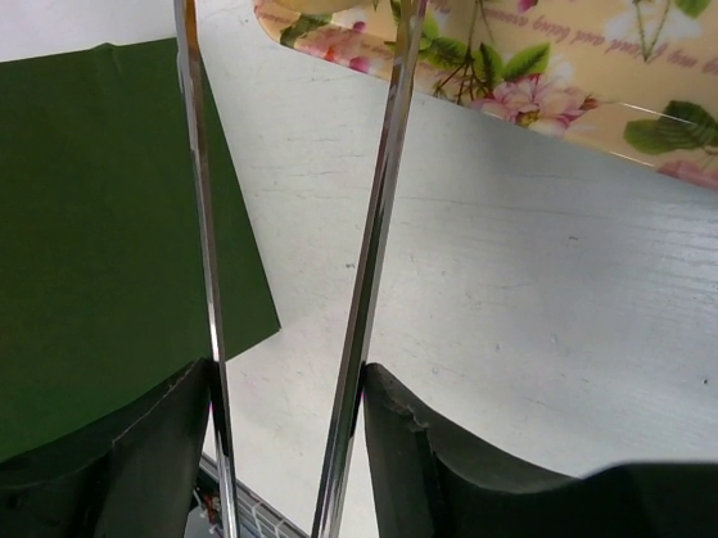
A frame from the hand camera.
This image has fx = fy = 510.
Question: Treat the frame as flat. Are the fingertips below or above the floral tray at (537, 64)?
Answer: below

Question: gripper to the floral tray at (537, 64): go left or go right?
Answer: right

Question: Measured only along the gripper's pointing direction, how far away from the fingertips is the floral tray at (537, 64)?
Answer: ~9.5 centimetres

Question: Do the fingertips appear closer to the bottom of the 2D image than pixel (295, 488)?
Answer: no

